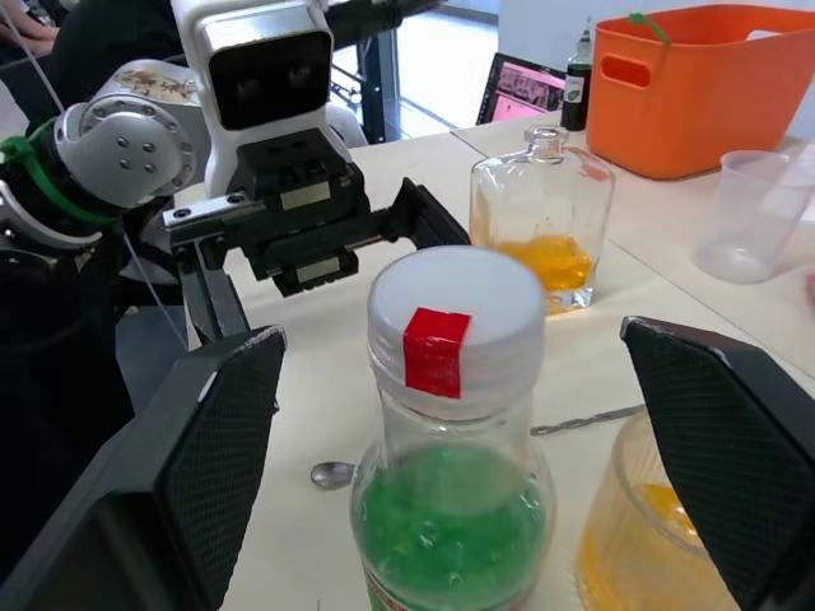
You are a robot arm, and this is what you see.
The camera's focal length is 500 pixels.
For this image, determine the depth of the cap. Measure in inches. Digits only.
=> 3.7
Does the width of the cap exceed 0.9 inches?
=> yes
